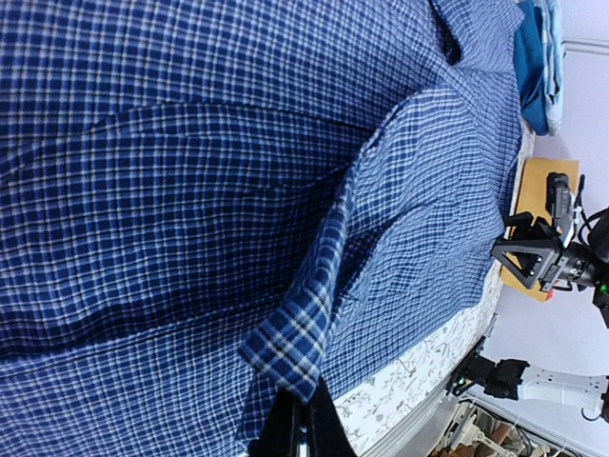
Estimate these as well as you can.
Prompt: camera to the point at x=457, y=253 distance pls
Use cm.
Response: 31.3 cm

Prompt: Depth reading at the point at x=88, y=150 in cm?
Response: 9.2 cm

Prompt: Okay, the point at x=117, y=18 versus the point at x=284, y=191: which one's closer to the camera?
Response: the point at x=117, y=18

Prompt: Does the point at x=401, y=361 appear closer to the camera than the point at x=89, y=107 in this picture? Write 1 for yes and 0 for no.
Response: 0

